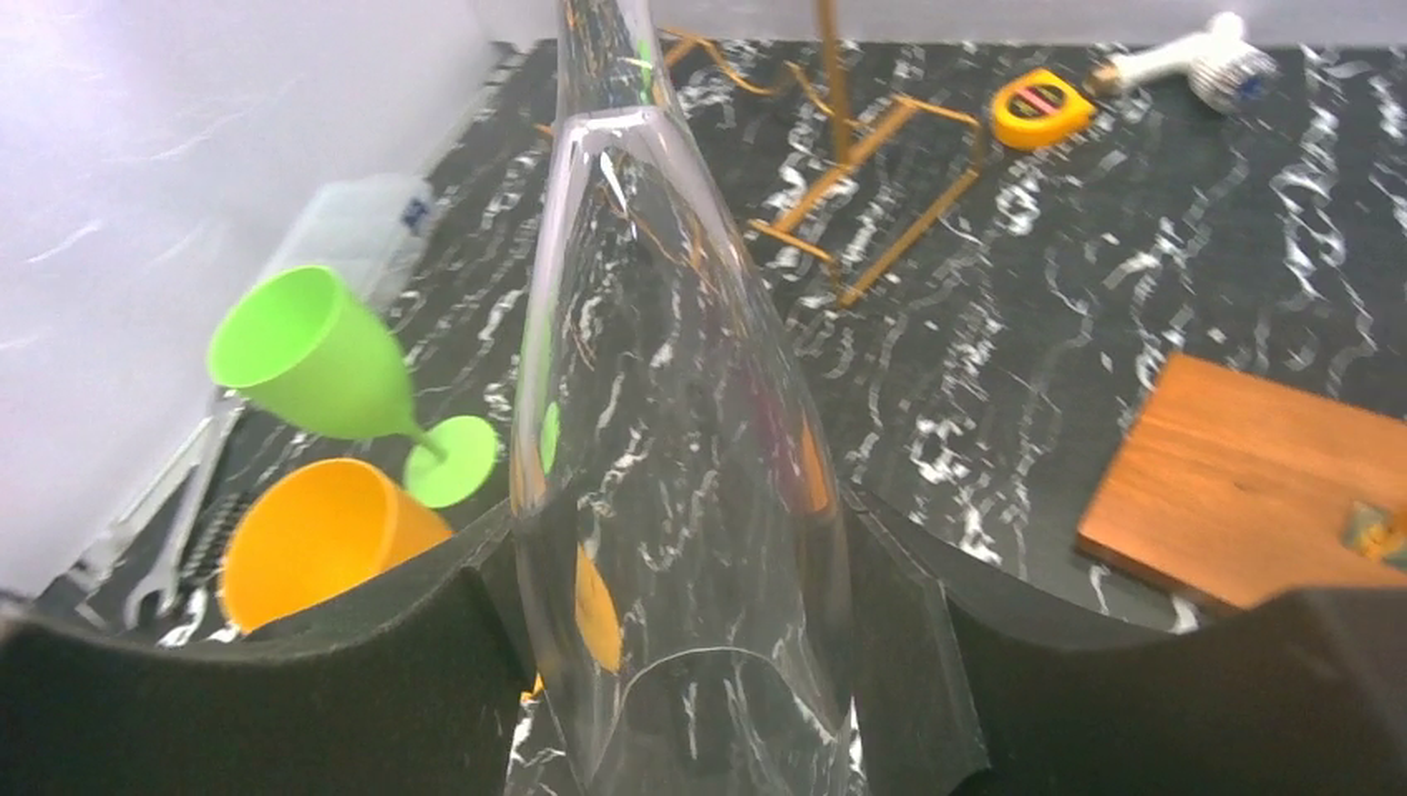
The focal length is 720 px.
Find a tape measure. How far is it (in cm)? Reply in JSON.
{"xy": [1042, 111], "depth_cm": 50.3}
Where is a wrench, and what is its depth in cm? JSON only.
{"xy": [158, 584], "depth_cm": 53.4}
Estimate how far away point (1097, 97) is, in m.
0.514
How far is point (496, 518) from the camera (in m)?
0.119
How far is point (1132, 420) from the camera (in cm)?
39.1
